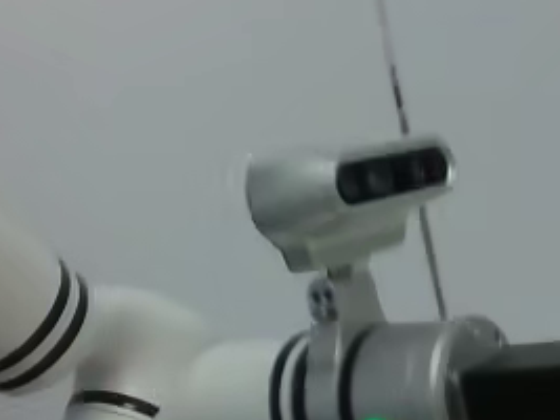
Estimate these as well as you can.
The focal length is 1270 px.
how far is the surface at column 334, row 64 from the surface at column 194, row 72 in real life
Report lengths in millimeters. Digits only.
94

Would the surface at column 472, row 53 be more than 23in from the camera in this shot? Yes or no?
yes

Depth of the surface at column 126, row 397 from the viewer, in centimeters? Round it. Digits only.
63

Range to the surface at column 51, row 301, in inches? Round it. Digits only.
24

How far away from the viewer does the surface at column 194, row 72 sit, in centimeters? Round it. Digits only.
86

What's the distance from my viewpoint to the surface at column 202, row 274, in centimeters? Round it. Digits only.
87

